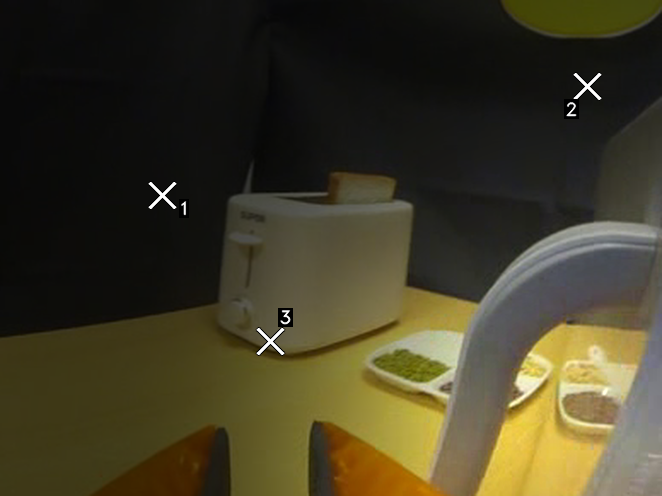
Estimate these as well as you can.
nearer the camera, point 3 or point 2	point 3
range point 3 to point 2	54.2 cm
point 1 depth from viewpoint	85.6 cm
